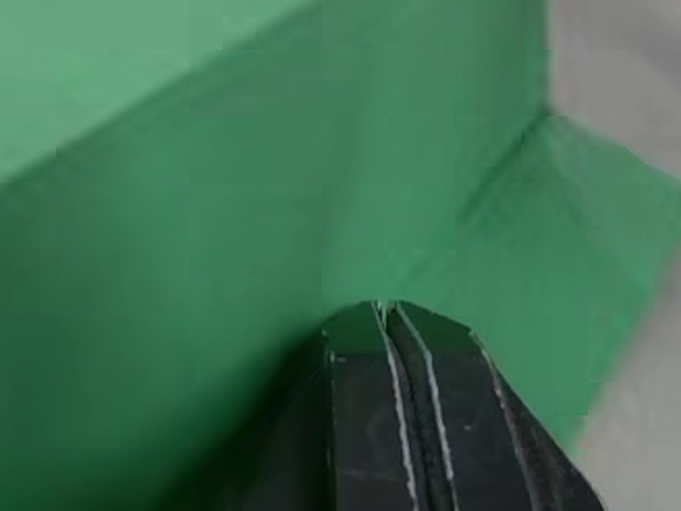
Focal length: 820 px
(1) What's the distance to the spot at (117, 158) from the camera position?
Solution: The depth is 6.6 centimeters.
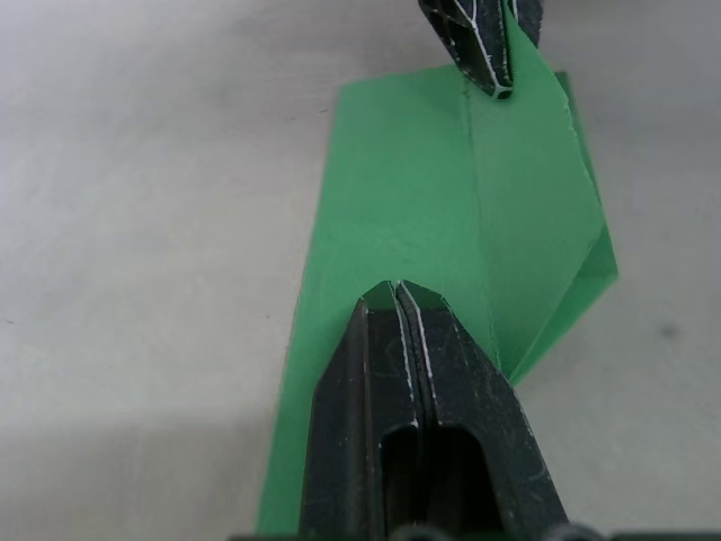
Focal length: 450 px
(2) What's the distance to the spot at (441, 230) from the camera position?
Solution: The depth is 11.2 centimeters.
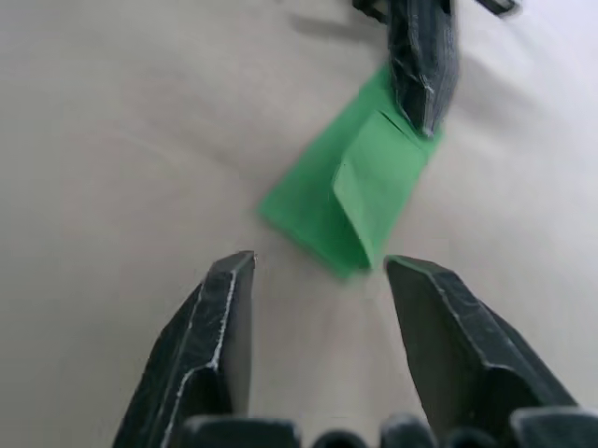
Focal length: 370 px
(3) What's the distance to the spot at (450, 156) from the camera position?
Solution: The depth is 16.9 centimeters.
